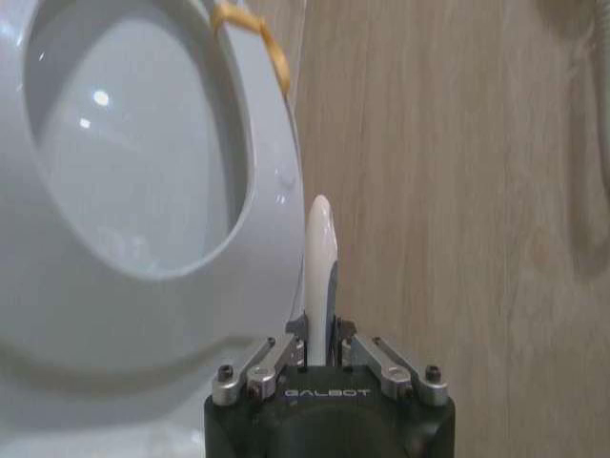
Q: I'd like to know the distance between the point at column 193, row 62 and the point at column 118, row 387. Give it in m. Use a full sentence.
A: The estimated distance from the point at column 118, row 387 to the point at column 193, row 62 is 0.309 m.
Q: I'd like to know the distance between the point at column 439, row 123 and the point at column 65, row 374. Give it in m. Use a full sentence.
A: The estimated distance from the point at column 65, row 374 to the point at column 439, row 123 is 0.632 m.
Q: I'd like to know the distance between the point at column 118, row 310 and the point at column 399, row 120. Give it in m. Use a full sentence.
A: The estimated distance from the point at column 399, row 120 to the point at column 118, row 310 is 0.605 m.
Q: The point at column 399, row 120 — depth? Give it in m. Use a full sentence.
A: The point at column 399, row 120 lies at roughly 0.674 m from the camera.
